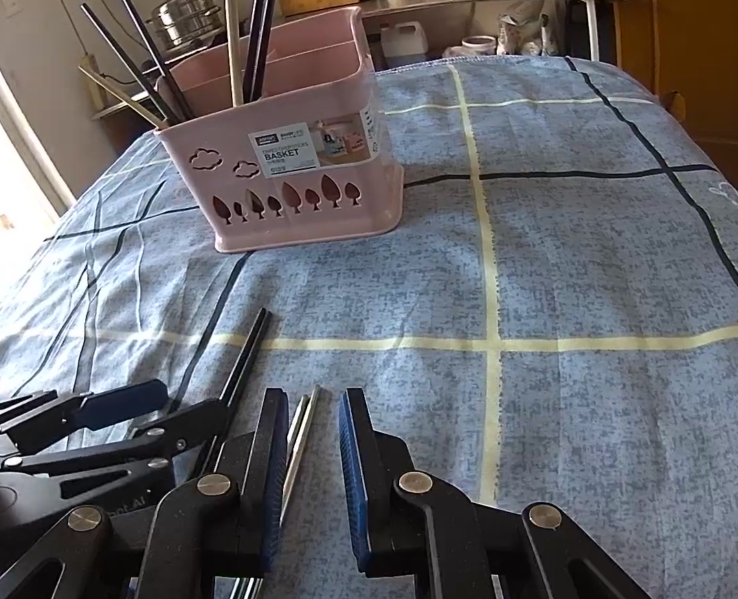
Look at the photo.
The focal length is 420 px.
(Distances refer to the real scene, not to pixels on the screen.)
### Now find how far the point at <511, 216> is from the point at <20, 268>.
55.9 centimeters

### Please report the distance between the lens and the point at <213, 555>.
6.0 centimeters

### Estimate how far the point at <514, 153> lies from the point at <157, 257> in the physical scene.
30.7 centimeters

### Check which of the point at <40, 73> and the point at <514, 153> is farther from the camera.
The point at <40, 73>

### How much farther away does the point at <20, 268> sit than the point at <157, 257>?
8.9 centimeters

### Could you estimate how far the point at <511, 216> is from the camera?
26.4 centimeters

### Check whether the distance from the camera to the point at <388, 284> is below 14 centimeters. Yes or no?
No

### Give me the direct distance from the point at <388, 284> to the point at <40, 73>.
157.3 centimeters

